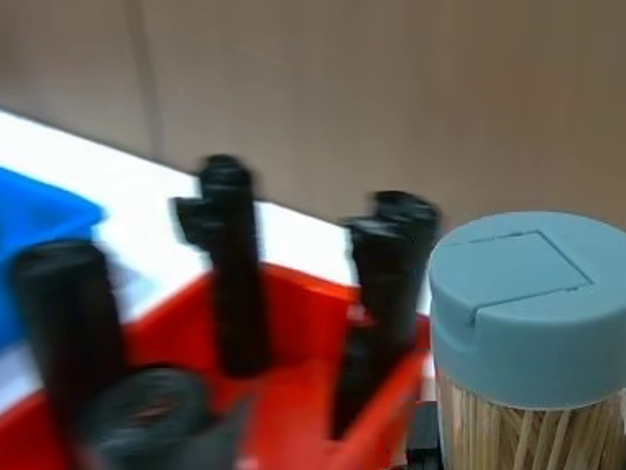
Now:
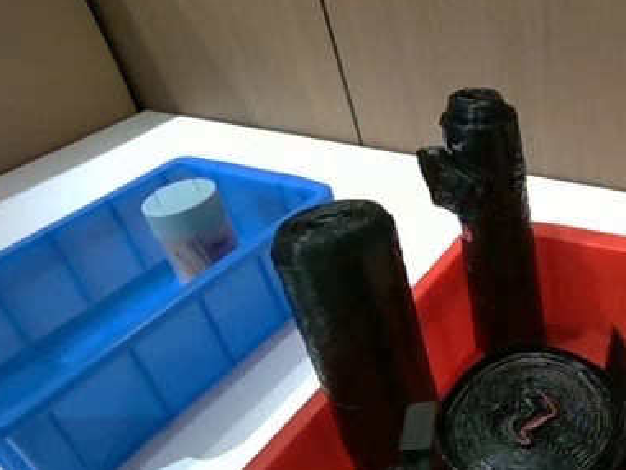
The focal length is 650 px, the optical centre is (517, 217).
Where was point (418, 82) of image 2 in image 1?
[217, 118]
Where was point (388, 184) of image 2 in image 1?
hidden
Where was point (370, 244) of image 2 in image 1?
[86, 279]
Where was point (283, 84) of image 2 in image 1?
[86, 92]
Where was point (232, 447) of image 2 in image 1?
out of view
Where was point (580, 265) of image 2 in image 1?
[309, 304]
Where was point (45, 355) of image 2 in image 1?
out of view
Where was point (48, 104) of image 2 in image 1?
out of view
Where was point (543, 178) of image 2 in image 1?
[319, 220]
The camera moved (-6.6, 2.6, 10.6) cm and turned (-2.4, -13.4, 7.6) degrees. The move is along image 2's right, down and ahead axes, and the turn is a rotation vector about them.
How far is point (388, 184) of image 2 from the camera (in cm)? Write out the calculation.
In image 1: hidden, so can't triangulate
Depth ~ 61.0 cm
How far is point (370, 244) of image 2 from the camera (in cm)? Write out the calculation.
In image 1: (86, 279)
Lens distortion: small
Corrected for the turn = (86, 279) rotated by (2.4, 13.4, -7.6) degrees = (288, 287)
Disparity in x = 288 - 370 = -82 px
Pixels from centre = 288 - 517 = -229 px
Depth = (focal length * move right - pixels from centre * move ahead) / disparity = (650 * (-6.6) - (-229) * 10.6) / (-82) = (-4290 - (-2427.4)) / (-82) = -1862.6 / (-82) = 22.7 cm
